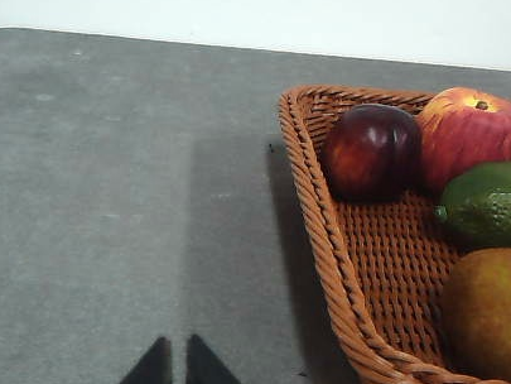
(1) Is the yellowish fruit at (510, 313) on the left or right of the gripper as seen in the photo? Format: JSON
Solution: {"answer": "right"}
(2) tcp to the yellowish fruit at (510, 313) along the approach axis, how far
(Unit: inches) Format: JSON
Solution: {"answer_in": 4.4}
